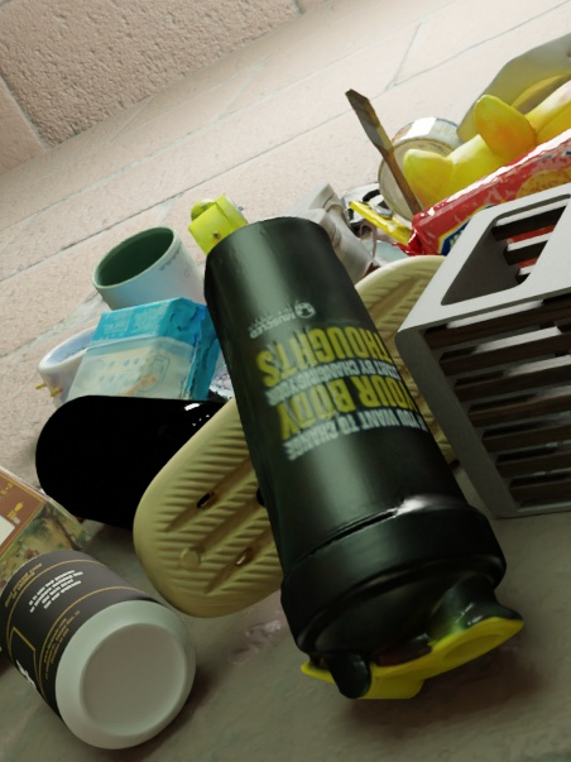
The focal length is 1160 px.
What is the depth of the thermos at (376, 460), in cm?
52.5
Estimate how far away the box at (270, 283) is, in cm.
94.6
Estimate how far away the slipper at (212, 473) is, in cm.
63.8
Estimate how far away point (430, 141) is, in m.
0.959
